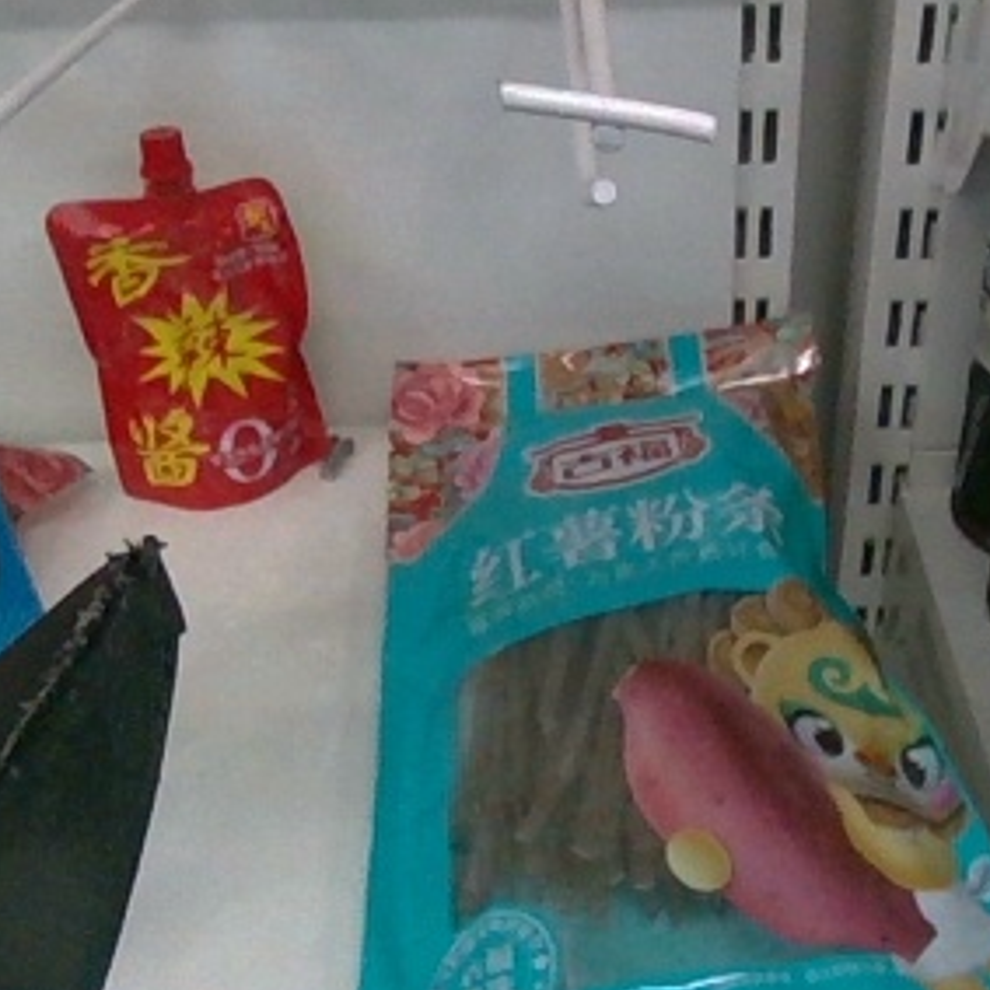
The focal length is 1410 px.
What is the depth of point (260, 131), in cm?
60.4
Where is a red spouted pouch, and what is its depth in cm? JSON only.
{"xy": [187, 278], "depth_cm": 58.6}
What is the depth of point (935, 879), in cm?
41.9
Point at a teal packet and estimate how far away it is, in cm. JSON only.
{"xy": [683, 855], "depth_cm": 41.3}
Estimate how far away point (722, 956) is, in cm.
38.9
